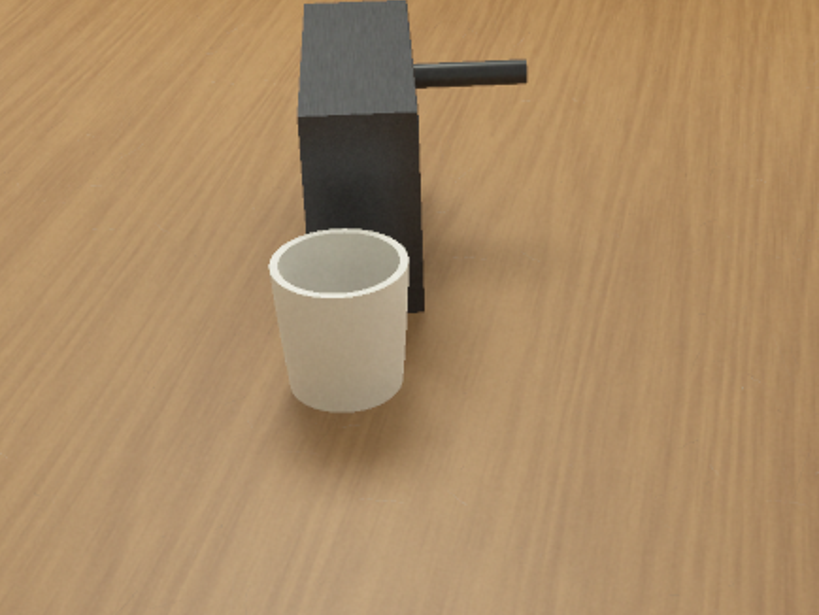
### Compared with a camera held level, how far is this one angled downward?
32 degrees

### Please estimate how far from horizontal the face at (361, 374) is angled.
85 degrees

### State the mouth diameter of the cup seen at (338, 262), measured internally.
5.2 centimetres

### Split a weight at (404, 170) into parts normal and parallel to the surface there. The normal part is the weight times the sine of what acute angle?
0 degrees

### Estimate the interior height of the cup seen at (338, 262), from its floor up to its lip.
5.7 centimetres

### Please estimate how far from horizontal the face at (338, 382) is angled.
85 degrees

